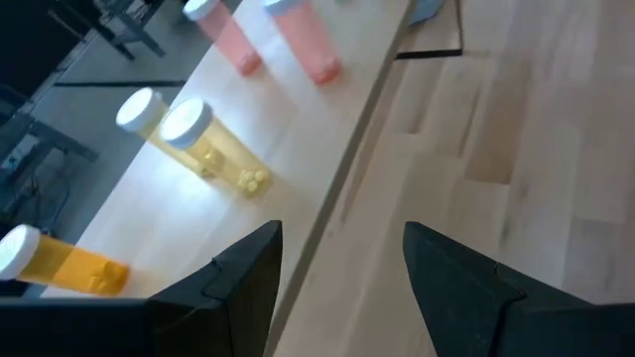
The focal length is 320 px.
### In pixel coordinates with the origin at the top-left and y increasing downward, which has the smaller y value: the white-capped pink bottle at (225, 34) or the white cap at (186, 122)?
the white-capped pink bottle

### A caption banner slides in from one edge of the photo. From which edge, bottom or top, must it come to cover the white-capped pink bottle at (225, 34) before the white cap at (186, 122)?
top

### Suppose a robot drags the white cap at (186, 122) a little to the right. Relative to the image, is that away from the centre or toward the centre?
toward the centre

